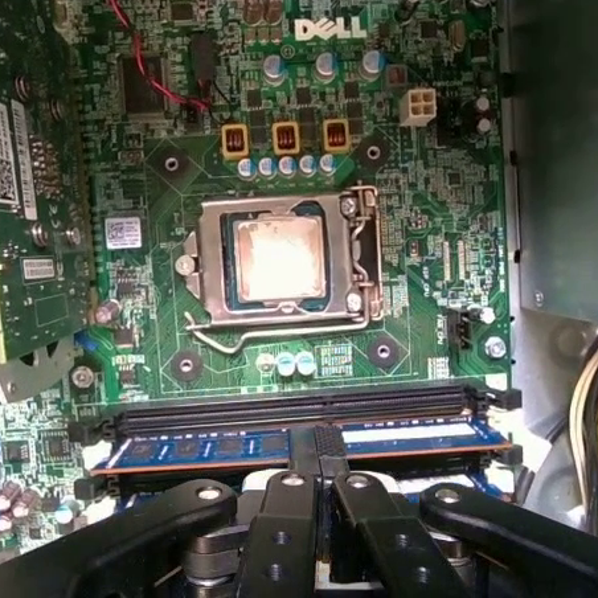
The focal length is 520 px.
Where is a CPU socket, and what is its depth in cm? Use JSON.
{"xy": [275, 266], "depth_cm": 19.1}
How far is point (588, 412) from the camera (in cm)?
20.1
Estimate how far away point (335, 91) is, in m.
0.193
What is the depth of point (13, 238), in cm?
13.3
